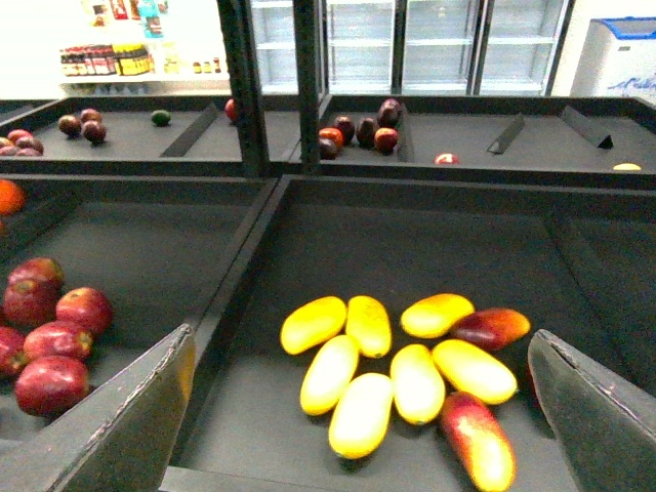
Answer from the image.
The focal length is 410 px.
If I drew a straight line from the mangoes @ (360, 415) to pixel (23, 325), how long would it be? about 23.2 inches
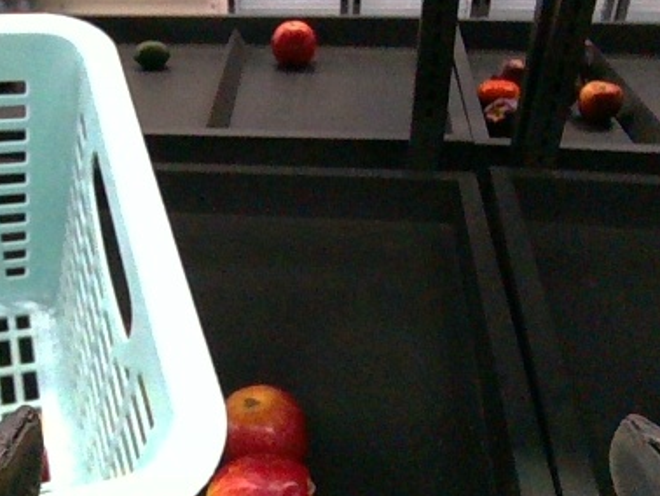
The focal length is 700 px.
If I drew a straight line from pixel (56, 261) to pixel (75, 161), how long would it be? about 3.2 inches
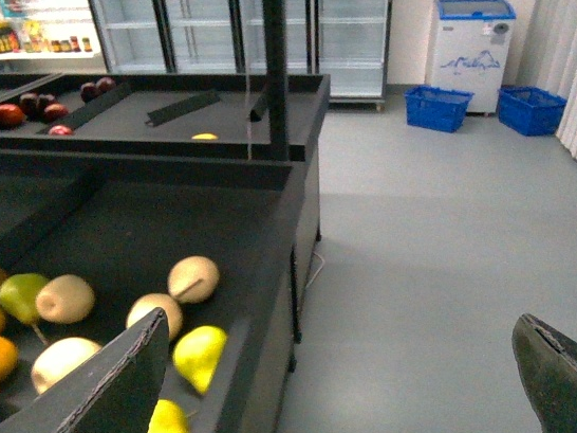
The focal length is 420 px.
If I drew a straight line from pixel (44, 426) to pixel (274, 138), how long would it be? about 35.0 inches
